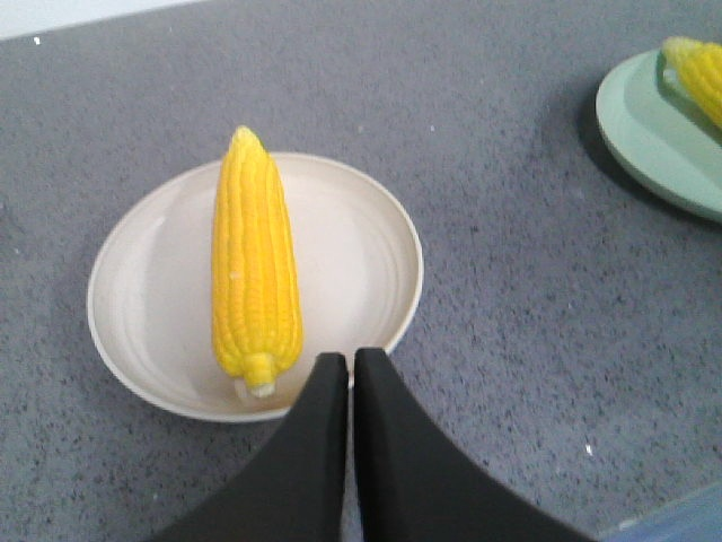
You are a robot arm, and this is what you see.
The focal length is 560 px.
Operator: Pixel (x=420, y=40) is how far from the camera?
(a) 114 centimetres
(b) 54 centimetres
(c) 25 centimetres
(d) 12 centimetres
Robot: b
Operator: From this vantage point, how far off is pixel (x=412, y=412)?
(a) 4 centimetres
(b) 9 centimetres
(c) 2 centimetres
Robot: b
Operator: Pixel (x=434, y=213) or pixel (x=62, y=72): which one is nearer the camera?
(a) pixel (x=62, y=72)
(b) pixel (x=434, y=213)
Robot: b
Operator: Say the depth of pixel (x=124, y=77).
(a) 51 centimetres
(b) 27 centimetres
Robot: a
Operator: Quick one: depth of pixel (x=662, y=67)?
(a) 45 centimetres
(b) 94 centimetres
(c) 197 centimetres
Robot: a
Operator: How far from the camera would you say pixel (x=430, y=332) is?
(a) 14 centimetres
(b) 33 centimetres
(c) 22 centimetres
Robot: b
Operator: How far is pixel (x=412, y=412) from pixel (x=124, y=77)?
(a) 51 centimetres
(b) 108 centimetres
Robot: a
